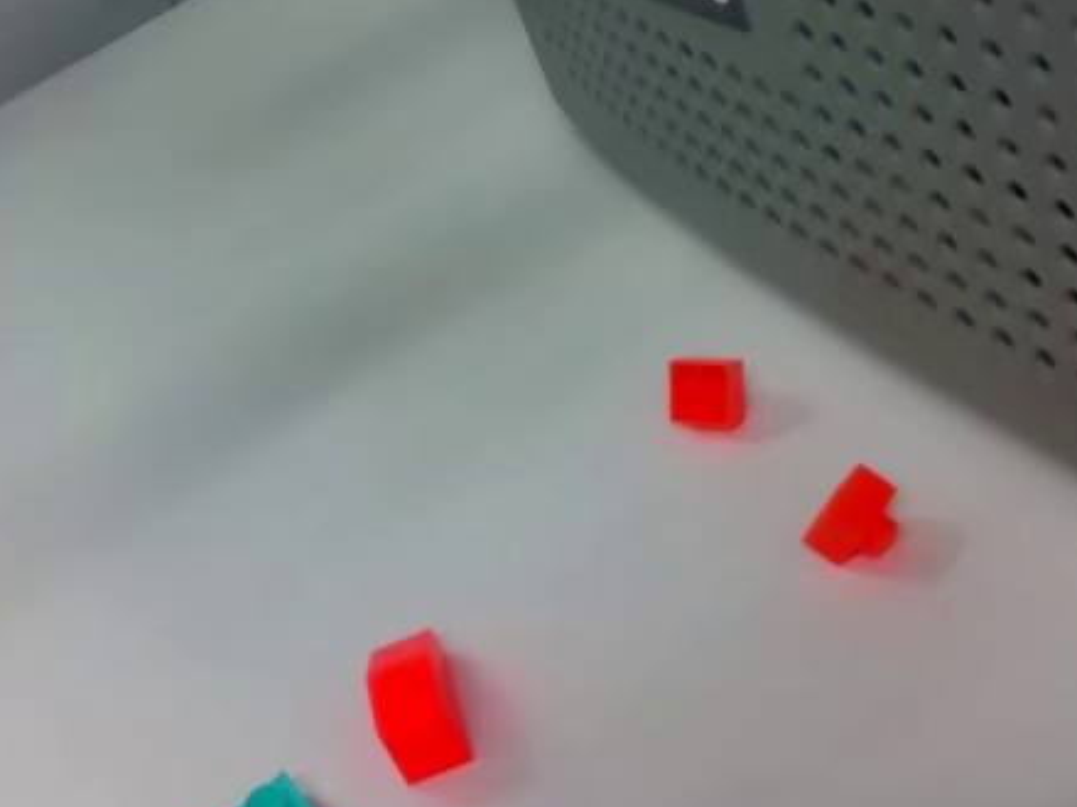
the small red block at [702, 383] breadth: 1.8 cm.
estimated depth of the small red block at [702, 383]: 36.8 cm.
the teal block at [275, 800] z distance from camera: 31.7 cm.
